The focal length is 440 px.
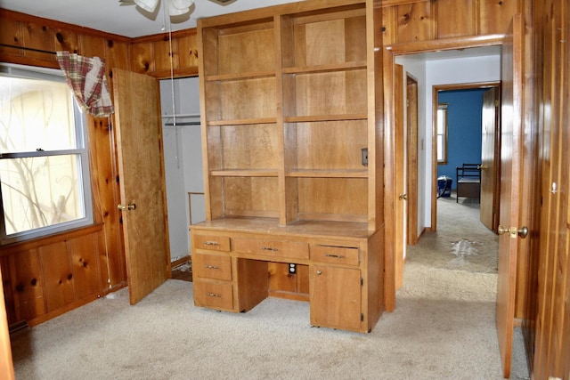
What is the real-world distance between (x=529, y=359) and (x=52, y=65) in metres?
3.85

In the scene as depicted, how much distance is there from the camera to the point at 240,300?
10.9ft

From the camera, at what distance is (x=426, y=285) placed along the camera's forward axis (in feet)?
12.8

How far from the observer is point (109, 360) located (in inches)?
107

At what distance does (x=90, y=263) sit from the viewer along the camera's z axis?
371cm

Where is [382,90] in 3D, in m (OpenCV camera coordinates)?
(0.70, -0.72, 3.15)

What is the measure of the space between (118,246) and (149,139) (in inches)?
40.3

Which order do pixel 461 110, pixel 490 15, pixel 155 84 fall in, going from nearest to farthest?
1. pixel 490 15
2. pixel 155 84
3. pixel 461 110

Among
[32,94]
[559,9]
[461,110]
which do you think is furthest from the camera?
[461,110]

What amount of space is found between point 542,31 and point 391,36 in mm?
1059

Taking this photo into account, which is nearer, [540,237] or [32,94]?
[540,237]

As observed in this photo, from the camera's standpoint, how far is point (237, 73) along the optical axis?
3.37 metres

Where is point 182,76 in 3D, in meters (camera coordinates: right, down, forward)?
(-0.92, -1.02, 3.90)

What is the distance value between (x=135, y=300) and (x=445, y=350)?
7.91 ft

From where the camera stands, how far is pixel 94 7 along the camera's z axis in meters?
3.08

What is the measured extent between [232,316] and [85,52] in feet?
8.12

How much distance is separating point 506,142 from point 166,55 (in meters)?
2.90

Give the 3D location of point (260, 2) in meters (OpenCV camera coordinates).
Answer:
(-0.17, -1.33, 3.10)

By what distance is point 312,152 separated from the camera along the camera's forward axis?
342cm

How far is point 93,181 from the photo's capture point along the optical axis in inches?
147

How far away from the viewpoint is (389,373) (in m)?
2.48

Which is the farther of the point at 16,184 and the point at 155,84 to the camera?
the point at 155,84

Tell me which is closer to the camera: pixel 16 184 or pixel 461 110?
pixel 16 184
